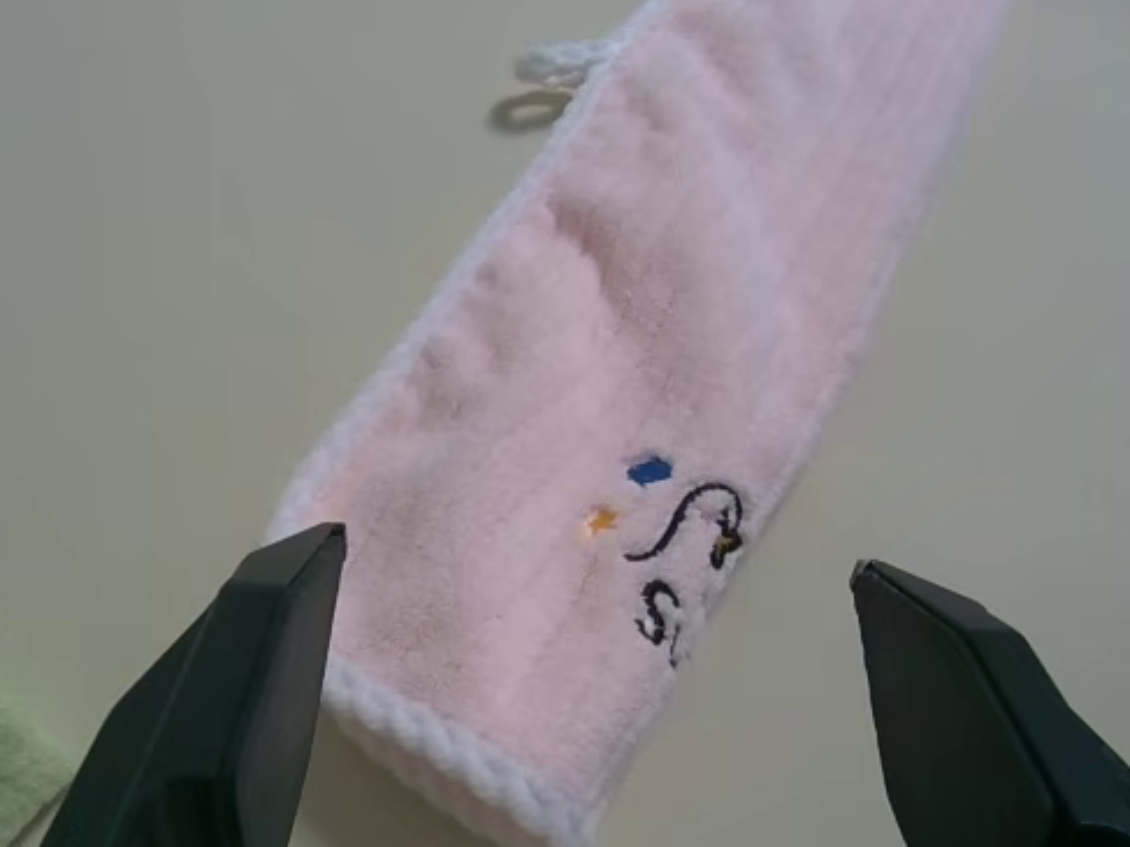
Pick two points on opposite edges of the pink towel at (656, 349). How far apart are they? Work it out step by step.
Actual size ≈ 10.3 cm
Endpoints: (475, 246), (813, 438)
Size in pixels = sqrt((813 - 475)^2 + (438 - 246)^2) = 389 px
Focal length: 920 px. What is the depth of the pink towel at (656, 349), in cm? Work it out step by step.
Depth = focal length * actual size / size in pixels = 920 * 10.3 / 389 = 24.4 cm
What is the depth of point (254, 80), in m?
0.274
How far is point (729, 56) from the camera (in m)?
0.279
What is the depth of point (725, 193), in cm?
25.7
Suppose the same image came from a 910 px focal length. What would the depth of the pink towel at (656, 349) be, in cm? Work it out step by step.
Depth = focal length * actual size / size in pixels = 910 * 10.3 / 389 = 24.1 cm
